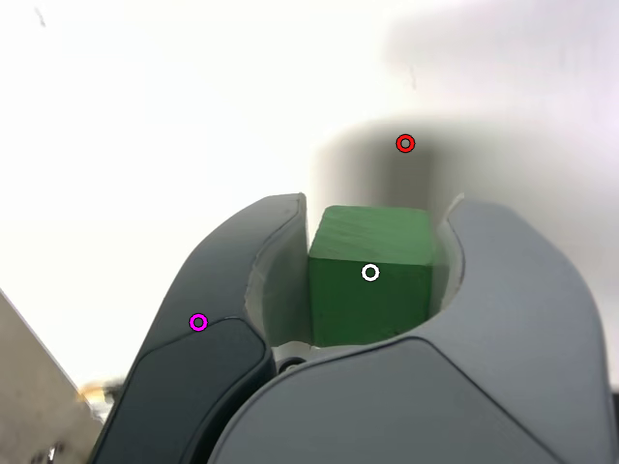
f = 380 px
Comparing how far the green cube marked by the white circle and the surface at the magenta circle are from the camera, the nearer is the surface at the magenta circle.
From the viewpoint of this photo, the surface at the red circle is 0.223m away.
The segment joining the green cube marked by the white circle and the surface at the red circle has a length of 0.134m.
